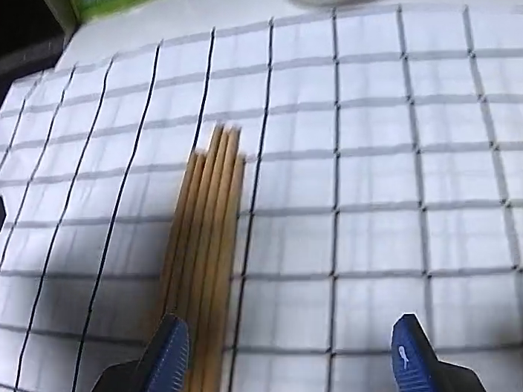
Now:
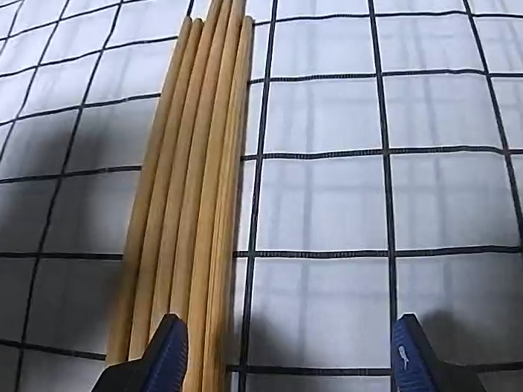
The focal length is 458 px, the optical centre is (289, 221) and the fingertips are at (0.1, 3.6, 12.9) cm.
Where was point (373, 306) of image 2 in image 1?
[315, 388]
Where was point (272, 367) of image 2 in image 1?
out of view
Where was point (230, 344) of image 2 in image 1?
out of view
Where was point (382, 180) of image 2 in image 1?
[329, 298]
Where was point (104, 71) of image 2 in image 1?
[129, 189]
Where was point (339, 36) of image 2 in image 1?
[310, 173]
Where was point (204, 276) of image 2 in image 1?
[202, 362]
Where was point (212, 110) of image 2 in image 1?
[211, 235]
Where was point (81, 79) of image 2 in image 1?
[111, 194]
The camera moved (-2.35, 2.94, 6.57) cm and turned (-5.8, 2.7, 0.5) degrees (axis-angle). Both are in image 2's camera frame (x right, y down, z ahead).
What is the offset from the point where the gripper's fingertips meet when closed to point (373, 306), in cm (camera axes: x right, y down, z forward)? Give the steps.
In image 1: (315, 388)
Lens distortion: small
With the camera's turn undone = (315, 388) rotated by (5.8, -2.7, -0.5) degrees = (294, 337)
Shift in x = 294 - 373 = -79 px
Pixels from centre = 294 - 289 = 5 px
Depth = (focal length · move right - pixels from centre · move ahead) / shift = (458 · (-2.35) - 5 · 6.57) / (-79) = (-1076.3 - 32.85) / (-79) = -1109.15 / (-79) = 14.0 cm
Right of the camera = (x - centre x) · depth / focal length = (373 - 289) · 14.0 / 458 = 2.6 cm
Down from the camera = (y - centre y) · depth / focal length = (306 - 221) · 14.0 / 458 = 2.6 cm
From the fingertips = (right, down, depth) - fingertips = (2.6, 2.6, 14.0) - (0.1, 3.6, 12.9) = (2.5, -1.0, 1.1) cm
Is that point where the fingertips would close? maybe
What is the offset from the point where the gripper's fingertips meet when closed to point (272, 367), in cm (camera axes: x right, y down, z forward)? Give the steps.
In image 1: out of view, so can't triangulate
Estimated depth ≈ 13.8 cm
Right of the camera ≈ -0.5 cm
Down from the camera ≈ 4.6 cm
From the fingertips = (right, down, depth) - fingertips = (-0.5, 4.6, 13.8) - (0.1, 3.6, 12.9) = (-0.6, 1.0, 0.9) cm
Is that point where the fingertips would close? maybe
